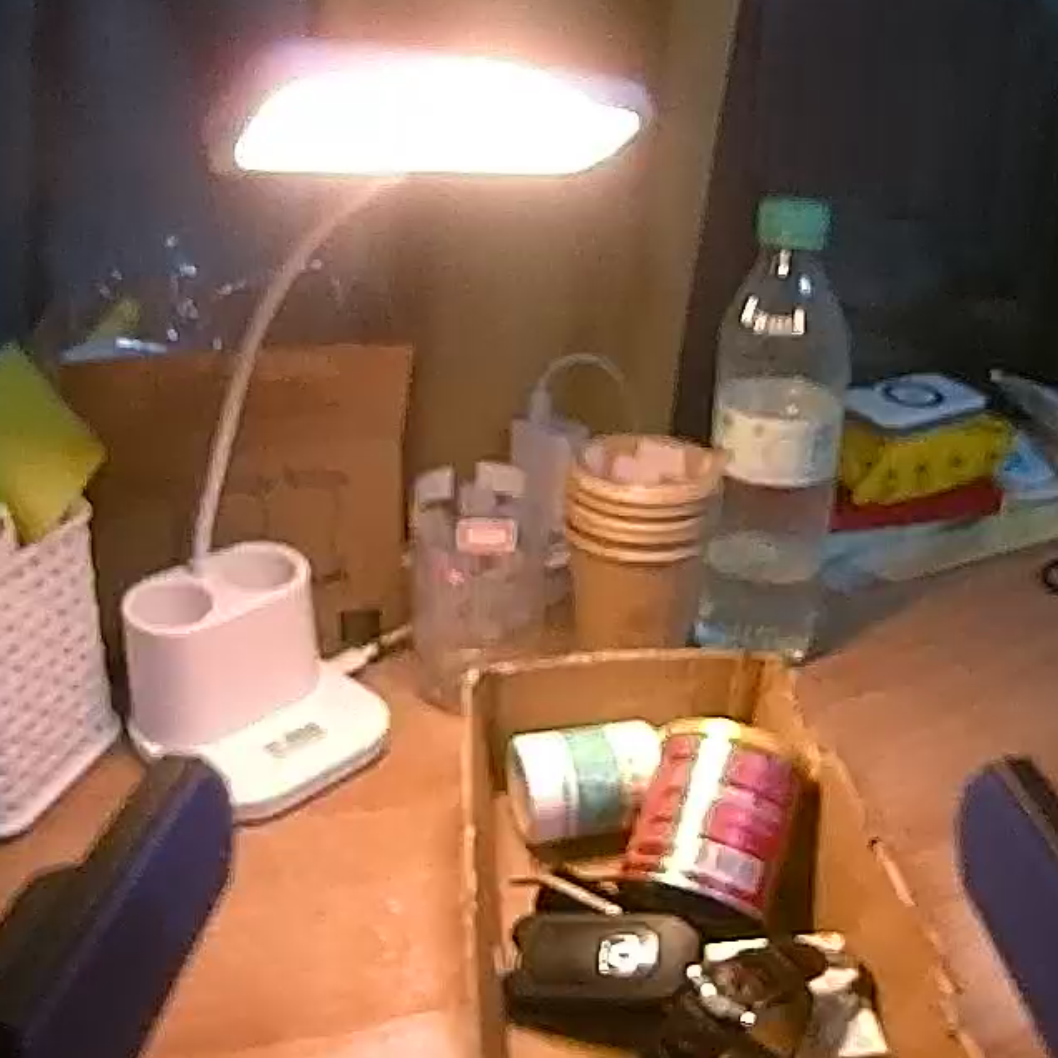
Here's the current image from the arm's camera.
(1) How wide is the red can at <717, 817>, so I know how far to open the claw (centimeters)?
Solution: 5.1 centimeters
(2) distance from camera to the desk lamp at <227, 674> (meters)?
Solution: 0.410 meters
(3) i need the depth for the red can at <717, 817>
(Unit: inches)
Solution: 12.9 inches
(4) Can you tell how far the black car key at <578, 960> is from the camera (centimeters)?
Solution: 30.5 centimeters
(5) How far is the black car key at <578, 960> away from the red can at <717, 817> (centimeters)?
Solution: 6.7 centimeters
